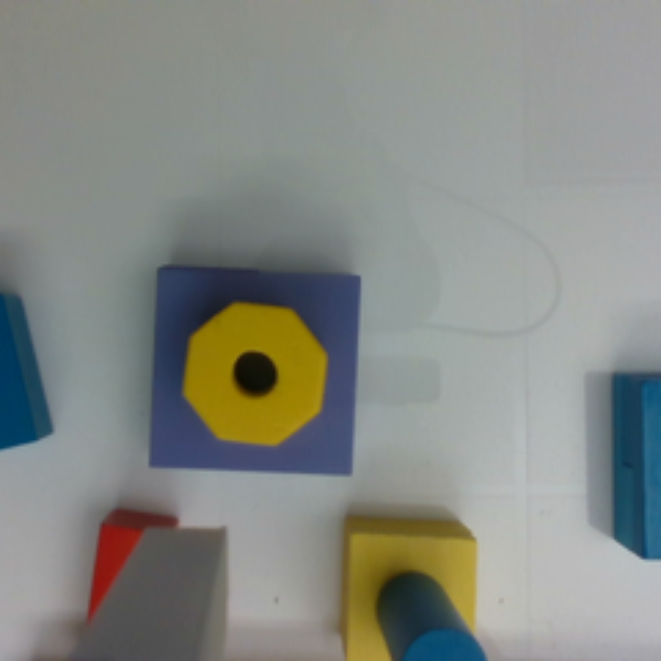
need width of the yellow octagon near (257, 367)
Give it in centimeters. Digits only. 4.8
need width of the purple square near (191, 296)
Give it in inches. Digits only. 3.1
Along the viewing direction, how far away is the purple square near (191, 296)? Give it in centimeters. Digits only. 33.2
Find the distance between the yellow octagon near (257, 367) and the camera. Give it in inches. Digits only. 12.7
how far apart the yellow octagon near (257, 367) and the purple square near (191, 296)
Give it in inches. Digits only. 1.6
